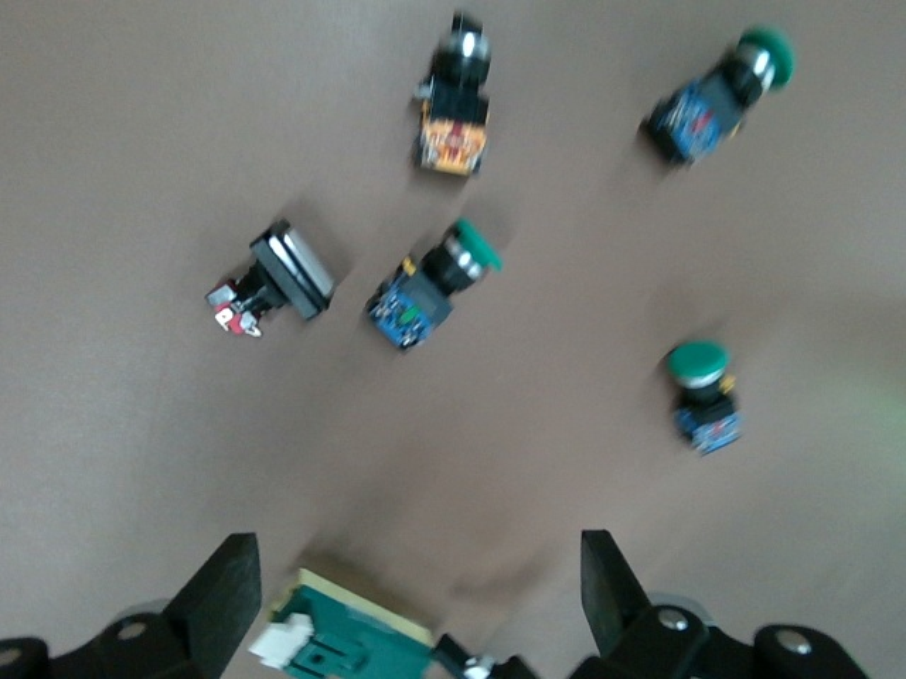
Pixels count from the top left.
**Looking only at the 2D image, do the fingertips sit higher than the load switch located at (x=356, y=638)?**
Yes.

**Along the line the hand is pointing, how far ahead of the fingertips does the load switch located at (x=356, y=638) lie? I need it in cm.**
Close to 18.5 centimetres.

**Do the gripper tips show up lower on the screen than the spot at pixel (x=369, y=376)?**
Yes.

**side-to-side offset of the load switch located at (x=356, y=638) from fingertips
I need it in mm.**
I'd say 55 millimetres to the left.

